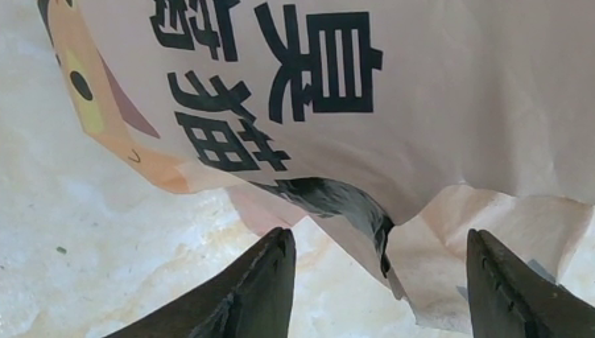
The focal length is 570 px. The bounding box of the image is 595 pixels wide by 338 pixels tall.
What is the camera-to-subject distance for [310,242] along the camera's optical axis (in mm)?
319

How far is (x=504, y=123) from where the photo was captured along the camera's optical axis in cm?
9.5

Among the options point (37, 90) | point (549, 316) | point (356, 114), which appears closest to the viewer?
point (549, 316)

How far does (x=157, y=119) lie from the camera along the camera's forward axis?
14.2 centimetres

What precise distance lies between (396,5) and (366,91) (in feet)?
0.054

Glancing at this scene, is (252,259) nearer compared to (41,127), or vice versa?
(252,259)

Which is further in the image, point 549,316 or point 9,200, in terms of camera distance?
point 9,200

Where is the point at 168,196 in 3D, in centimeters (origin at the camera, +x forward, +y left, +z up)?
(29.9, 6.4, -1.4)

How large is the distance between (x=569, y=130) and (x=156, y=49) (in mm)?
88

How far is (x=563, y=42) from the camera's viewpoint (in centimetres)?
8.5

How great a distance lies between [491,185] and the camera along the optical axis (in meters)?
0.101

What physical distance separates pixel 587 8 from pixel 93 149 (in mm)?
250

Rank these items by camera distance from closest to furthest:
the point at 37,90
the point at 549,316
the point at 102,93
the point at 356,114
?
the point at 549,316
the point at 356,114
the point at 102,93
the point at 37,90

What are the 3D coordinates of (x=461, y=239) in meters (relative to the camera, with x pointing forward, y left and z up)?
(0.206, -0.061, -0.026)

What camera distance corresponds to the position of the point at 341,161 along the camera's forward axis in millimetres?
116

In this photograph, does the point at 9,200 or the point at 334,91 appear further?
the point at 9,200

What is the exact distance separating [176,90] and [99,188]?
17.6 centimetres

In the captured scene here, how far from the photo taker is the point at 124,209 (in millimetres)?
296

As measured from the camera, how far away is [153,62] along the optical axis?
133 millimetres

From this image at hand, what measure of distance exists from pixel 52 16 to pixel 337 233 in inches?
3.98

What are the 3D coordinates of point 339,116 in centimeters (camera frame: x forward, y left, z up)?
(10.8, -0.8, 1.0)

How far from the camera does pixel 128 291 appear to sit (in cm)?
30.4

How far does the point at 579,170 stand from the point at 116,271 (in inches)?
10.03
